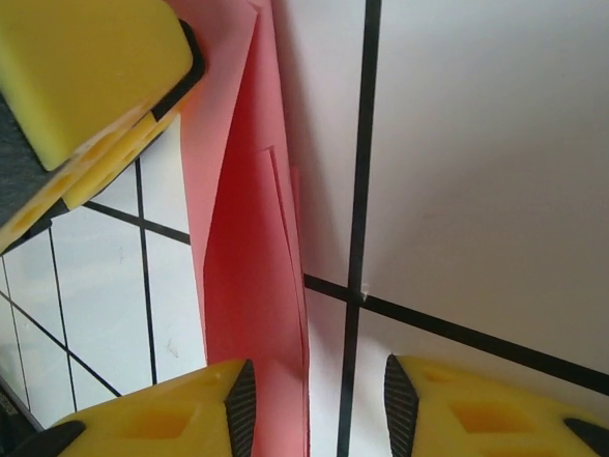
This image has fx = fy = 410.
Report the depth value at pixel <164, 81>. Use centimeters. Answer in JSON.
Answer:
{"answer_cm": 8.6}
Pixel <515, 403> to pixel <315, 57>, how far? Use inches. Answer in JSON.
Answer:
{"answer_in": 3.3}
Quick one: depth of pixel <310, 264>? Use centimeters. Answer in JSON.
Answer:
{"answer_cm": 11.1}
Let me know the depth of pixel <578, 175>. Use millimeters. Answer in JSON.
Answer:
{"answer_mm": 68}
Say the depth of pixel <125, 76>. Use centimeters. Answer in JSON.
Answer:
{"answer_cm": 7.9}
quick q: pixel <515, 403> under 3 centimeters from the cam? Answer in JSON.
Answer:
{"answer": false}
